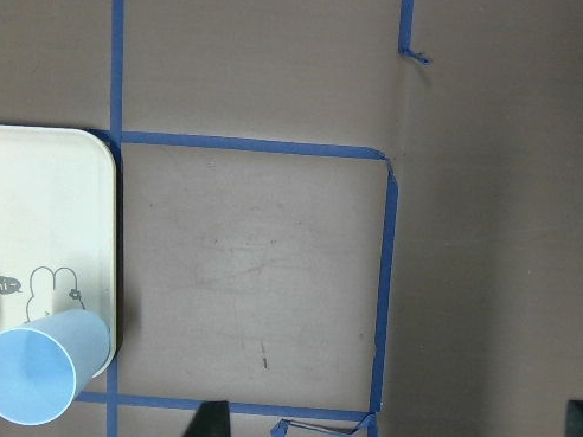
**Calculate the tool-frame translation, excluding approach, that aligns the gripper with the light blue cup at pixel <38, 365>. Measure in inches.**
Move 11.4 inches to the left and 4.2 inches down.

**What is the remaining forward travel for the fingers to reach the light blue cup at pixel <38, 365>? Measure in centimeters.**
29.6 centimeters along the approach axis.

